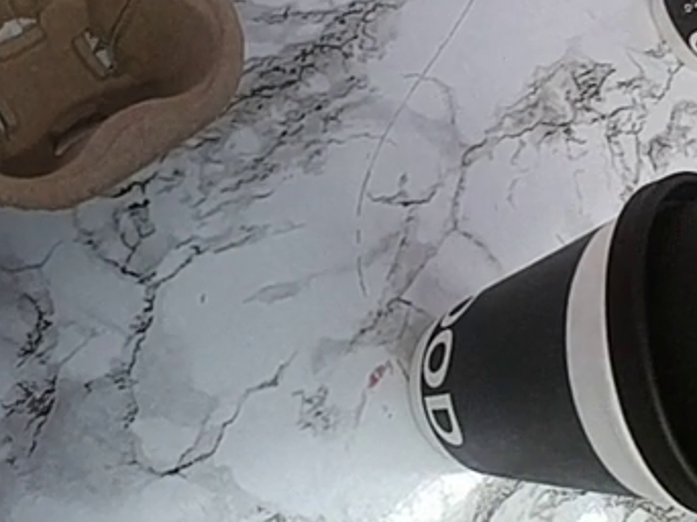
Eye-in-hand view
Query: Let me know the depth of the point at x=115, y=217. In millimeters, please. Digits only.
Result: 213
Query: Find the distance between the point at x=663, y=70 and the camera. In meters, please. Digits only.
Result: 0.375
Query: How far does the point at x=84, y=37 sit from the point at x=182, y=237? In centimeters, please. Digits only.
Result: 7.9
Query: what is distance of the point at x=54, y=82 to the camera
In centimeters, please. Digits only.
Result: 21.3
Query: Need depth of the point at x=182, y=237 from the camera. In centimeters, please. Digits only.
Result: 22.1
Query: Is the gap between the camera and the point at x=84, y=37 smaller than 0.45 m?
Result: Yes.
